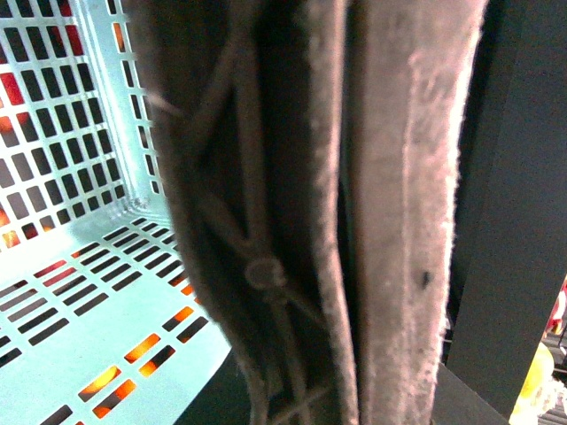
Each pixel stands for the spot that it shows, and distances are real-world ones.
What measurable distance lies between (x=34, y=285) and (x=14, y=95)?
146 mm

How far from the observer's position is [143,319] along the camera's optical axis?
9.80 inches

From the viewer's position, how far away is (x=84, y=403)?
20.0 centimetres

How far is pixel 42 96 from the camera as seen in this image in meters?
0.272

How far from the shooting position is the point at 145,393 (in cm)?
20.5

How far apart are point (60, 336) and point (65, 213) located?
4.84 inches

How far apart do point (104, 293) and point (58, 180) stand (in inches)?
4.32

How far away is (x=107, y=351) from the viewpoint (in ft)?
0.747

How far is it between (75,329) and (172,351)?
73 millimetres

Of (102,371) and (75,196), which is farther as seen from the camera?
(75,196)

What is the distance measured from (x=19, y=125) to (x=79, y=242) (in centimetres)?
10.9

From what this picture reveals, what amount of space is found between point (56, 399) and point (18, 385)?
29mm

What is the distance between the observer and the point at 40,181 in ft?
0.950

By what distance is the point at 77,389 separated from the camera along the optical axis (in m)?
0.207

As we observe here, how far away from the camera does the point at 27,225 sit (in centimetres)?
29.2

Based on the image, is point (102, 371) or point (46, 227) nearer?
point (102, 371)

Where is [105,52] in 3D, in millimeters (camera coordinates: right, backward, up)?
(-147, -289, 136)

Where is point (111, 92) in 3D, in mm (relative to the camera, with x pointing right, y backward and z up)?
(-150, -306, 109)

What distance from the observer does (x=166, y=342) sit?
23.3 centimetres

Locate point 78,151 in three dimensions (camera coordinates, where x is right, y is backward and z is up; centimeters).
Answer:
(-17.9, -30.7, 5.7)
